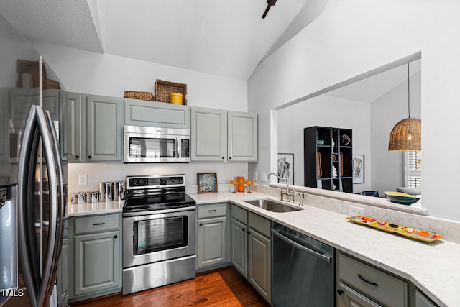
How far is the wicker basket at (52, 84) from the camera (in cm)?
117.5
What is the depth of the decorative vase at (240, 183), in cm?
320.3
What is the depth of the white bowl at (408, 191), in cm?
272.7
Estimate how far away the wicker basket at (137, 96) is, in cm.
257.3
